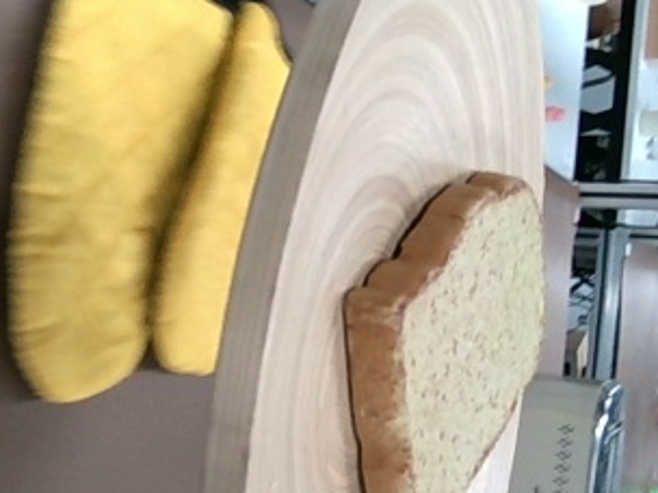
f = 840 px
> Find the toast. Give the pixel, then the depth in inches. Don't guess: give "missing" if it isn't shown.
(x=449, y=366), 9 in
> How far back from the lens is the mitts at (x=128, y=193), in inches? Round it. Digits only. Don't guess: give "missing" if it isn't shown.
17
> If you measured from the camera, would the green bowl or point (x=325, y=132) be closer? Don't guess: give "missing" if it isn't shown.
missing
> What's the z-distance of point (x=429, y=115) from the camera, in inches? Round it. Digits only.
9
